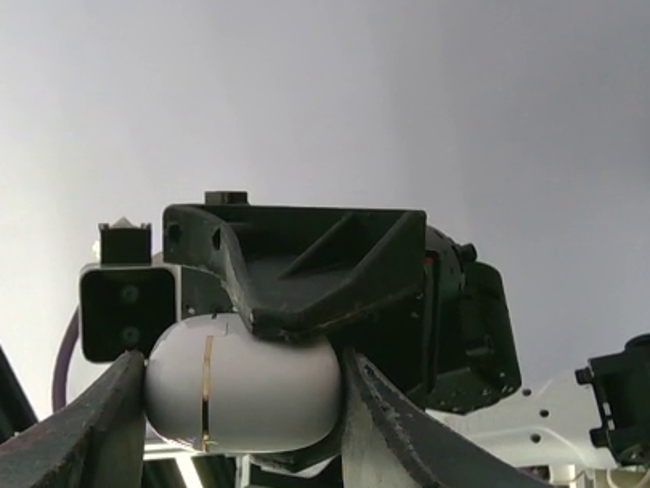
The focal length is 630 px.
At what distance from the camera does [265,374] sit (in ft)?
0.42

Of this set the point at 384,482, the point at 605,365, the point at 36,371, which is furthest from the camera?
the point at 36,371

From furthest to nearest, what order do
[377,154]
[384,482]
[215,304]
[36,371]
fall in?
[36,371] → [377,154] → [215,304] → [384,482]

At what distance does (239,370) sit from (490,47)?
617mm

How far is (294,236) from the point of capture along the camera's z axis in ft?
0.70

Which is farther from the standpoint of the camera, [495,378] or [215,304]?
[495,378]

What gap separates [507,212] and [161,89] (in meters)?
0.42

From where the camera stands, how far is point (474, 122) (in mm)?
708

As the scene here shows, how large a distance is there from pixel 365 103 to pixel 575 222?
0.28m

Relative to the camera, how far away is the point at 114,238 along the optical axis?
0.889 feet

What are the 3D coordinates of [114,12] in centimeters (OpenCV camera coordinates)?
(-23.2, -25.6, 68.5)

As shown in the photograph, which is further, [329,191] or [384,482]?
[329,191]

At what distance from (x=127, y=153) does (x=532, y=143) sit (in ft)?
1.53

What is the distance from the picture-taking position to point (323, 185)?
75.6 centimetres

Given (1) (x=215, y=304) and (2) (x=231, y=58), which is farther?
(2) (x=231, y=58)

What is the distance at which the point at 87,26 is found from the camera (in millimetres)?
694

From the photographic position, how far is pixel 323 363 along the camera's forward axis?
135 mm

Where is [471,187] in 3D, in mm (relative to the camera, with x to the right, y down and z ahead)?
(165, -64, 741)

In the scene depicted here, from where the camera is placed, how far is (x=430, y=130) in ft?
2.35

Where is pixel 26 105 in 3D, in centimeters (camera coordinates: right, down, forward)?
(-36.3, -16.9, 74.1)

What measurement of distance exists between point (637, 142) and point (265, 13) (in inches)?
16.40

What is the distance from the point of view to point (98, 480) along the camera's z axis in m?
0.09

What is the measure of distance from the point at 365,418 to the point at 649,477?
90.6 centimetres
